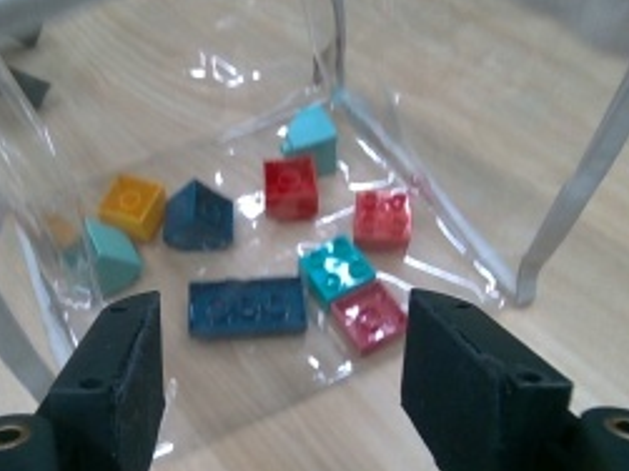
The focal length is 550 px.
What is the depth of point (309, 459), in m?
0.263
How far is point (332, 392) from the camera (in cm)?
28.0
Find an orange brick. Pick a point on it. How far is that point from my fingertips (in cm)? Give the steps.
Where the fingertips would meet: pixel (282, 325), depth ≈ 11.2 cm
Orange brick: pixel (136, 199), depth ≈ 32.8 cm
Ahead = object depth - fingertip depth = 32.8 - 11.2 = 21.6 cm
Right of the fingertips ≈ -7.1 cm
Down from the fingertips ≈ -6.3 cm
Distance = √(ahead² + right² + down²) = √(21.6² + (-7.1)² + (-6.3)²) = 23.6 cm
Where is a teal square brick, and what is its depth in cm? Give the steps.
Location: (339, 271)
Opposite edges: (310, 283), (362, 254)
Apparent size = √((362 - 310)² + (283 - 254)²) = 60 px
Real size ≈ 3.3 cm
Distance = focal length × real size / apparent size = 550 × 3.3 / 60 = 30.2 cm
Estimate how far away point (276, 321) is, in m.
0.292
